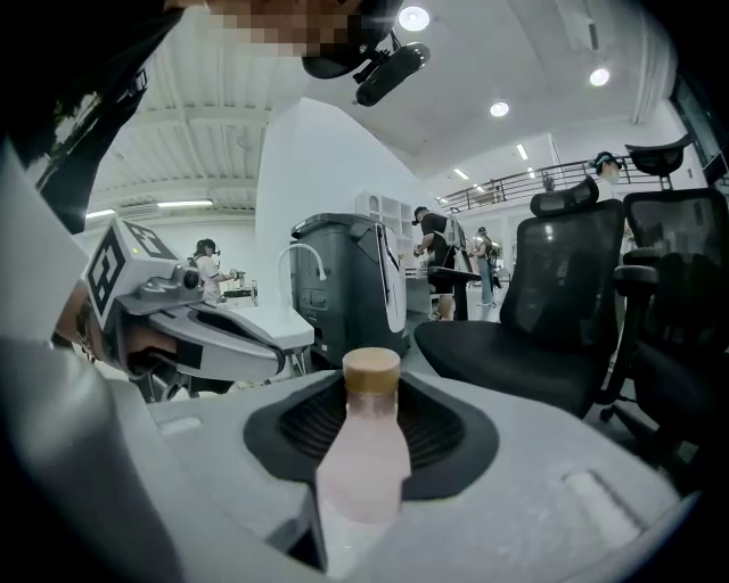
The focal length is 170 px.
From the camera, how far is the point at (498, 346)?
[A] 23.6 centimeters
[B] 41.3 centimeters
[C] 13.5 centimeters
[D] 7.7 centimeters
[B] 41.3 centimeters
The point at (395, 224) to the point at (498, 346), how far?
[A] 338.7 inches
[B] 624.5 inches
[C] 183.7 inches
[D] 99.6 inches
[D] 99.6 inches
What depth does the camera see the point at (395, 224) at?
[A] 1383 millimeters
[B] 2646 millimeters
[B] 2646 millimeters
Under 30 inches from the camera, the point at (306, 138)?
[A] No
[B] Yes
[A] No
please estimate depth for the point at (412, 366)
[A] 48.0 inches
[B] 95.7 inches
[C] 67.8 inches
[A] 48.0 inches
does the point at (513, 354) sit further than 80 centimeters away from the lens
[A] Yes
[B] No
[B] No
